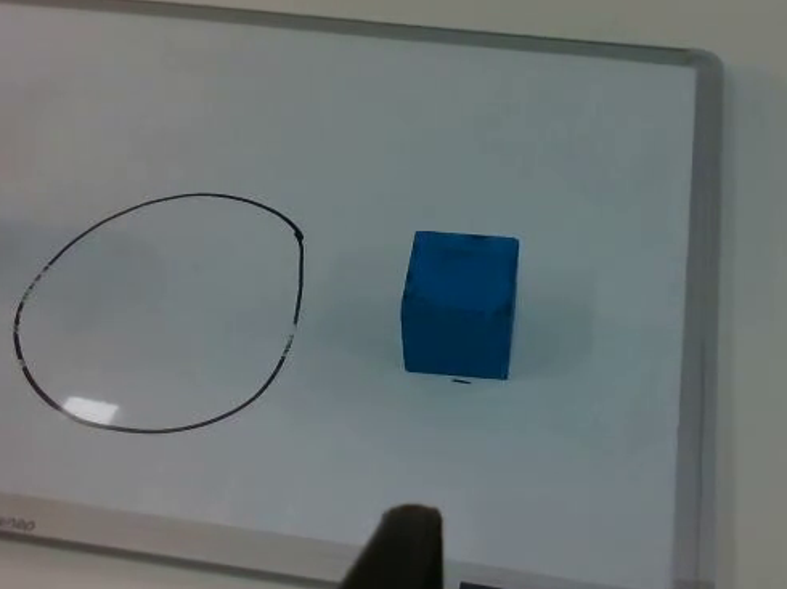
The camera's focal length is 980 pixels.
**Does the blue cube at (460, 283) measure wider than 4 inches across?
A) Yes
B) No**
B

